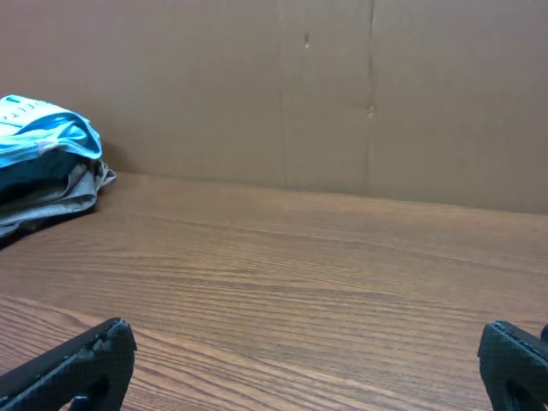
The scene depth at point 234,146 is 27.2 in.
In this image, the depth of point 235,312 is roughly 15.2 in.
Between point 258,167 and point 456,344, the lens is nearest to point 456,344.
The picture puts point 177,217 at a depth of 23.6 in.
The picture puts point 57,176 at a depth of 22.6 in.
The distance between the lens and point 80,158 is 24.5 in.
As the crow flies, point 177,217 to point 235,312 is 10.1 in.
